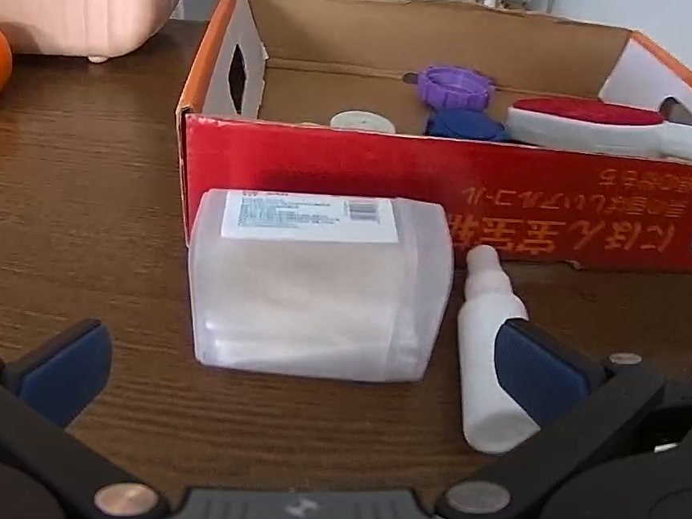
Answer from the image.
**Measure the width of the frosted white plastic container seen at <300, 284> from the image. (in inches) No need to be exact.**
Probably around 3in.

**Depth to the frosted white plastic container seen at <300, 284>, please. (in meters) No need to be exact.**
The frosted white plastic container seen at <300, 284> sits about 0.19m away.

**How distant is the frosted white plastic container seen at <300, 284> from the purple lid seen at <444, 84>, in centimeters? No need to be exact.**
Roughly 26cm in a straight line.

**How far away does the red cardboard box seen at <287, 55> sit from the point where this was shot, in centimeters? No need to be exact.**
45cm.

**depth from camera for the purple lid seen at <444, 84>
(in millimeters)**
The purple lid seen at <444, 84> sits about 404mm away.

